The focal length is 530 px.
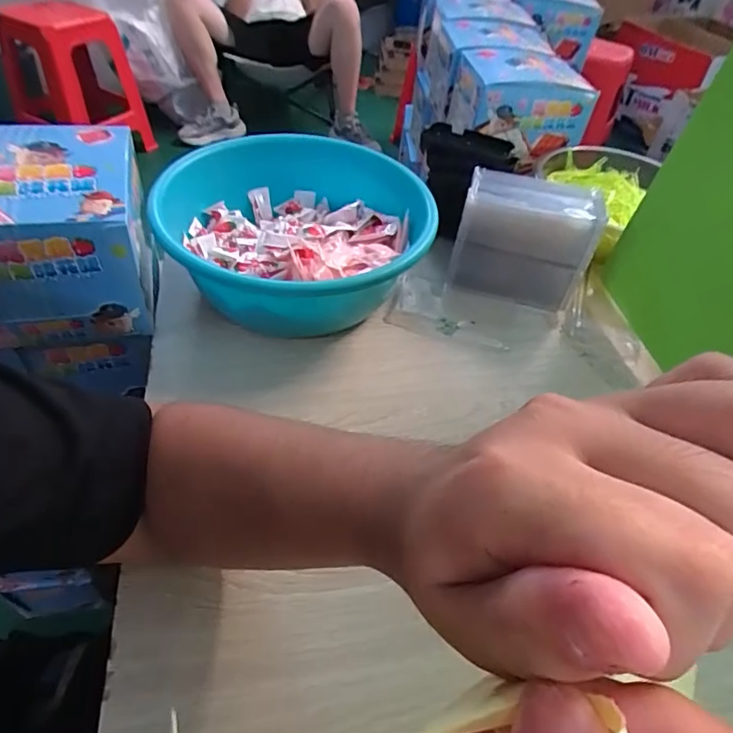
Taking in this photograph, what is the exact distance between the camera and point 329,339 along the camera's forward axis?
1.798 ft

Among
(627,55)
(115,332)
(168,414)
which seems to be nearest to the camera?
(168,414)

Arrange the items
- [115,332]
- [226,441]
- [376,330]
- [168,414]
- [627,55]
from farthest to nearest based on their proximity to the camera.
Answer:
[627,55] → [376,330] → [115,332] → [168,414] → [226,441]

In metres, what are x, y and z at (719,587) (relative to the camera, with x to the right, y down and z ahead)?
(0.059, 0.037, 0.088)

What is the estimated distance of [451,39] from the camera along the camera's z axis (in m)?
0.878

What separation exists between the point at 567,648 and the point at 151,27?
8.138ft

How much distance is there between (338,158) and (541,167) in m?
0.288

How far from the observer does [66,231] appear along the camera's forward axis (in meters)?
0.422

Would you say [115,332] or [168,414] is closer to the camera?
[168,414]

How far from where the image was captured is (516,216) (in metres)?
0.546

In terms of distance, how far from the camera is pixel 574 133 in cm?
73.5

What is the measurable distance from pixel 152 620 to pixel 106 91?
2.540 meters

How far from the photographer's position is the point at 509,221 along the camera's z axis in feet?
1.812

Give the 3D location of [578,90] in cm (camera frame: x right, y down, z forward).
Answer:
(27.5, -35.8, 68.3)

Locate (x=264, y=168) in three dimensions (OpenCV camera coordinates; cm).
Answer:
(-12.0, -23.3, 61.9)

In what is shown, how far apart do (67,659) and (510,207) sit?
1.951 feet

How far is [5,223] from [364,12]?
7.341 ft

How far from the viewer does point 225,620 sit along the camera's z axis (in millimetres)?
357

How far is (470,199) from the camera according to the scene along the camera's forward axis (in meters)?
0.546

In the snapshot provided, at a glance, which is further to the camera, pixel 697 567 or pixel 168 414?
pixel 168 414

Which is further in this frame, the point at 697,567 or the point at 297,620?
the point at 297,620

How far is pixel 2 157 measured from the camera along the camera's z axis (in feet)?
1.463

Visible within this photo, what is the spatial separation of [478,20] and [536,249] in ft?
1.799
